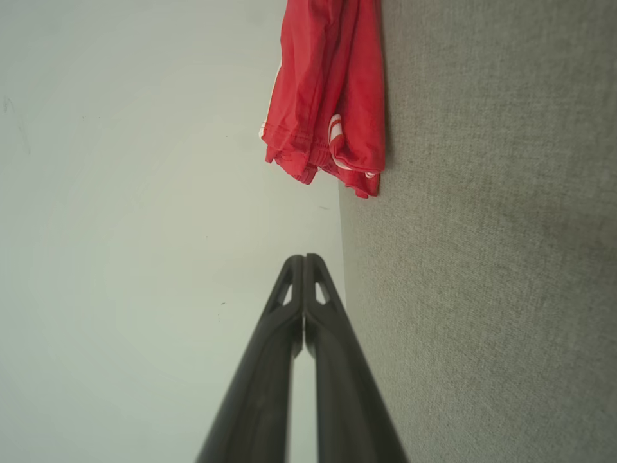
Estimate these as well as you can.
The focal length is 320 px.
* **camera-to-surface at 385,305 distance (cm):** 26
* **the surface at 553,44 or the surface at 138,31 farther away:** surface at 138,31
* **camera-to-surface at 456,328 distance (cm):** 17
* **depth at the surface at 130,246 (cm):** 58
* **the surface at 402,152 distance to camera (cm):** 19
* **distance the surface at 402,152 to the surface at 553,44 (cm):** 10
